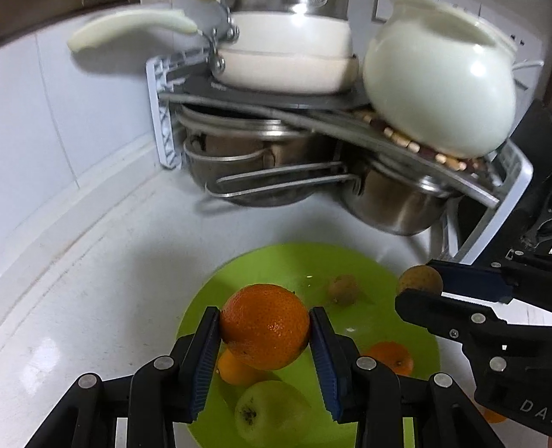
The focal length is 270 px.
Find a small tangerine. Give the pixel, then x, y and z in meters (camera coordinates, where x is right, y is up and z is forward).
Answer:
(392, 356), at (0.087, -0.095, 0.162)

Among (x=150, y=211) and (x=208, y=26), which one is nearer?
(x=208, y=26)

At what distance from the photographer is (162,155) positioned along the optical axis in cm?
33.4

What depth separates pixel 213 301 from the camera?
20.9cm

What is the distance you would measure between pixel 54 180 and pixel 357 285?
0.34 metres

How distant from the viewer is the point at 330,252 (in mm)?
255

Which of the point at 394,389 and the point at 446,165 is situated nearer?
the point at 394,389

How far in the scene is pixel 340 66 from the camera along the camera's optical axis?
0.750 feet

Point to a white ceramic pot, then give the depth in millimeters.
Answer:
(440, 83), 149 millimeters

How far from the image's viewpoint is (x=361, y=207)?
308 mm

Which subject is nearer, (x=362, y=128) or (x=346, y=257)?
(x=362, y=128)

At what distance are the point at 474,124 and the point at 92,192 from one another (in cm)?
39.5

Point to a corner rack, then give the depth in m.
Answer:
(311, 126), 0.223 m

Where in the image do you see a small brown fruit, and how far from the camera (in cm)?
(343, 290), 21.5 cm

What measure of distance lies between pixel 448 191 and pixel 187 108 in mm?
294

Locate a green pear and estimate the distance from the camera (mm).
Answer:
(268, 415), 122 mm

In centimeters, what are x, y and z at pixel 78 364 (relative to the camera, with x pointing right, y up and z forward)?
(-17.5, -12.1, 16.0)

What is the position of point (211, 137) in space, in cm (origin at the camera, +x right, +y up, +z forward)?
(-6.5, 9.0, 25.9)

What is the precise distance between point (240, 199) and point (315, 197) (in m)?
0.10

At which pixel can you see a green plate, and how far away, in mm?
(379,281), 237 mm

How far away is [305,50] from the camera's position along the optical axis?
8.32 inches

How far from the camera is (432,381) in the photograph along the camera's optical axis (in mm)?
62

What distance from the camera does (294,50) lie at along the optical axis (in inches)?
8.29
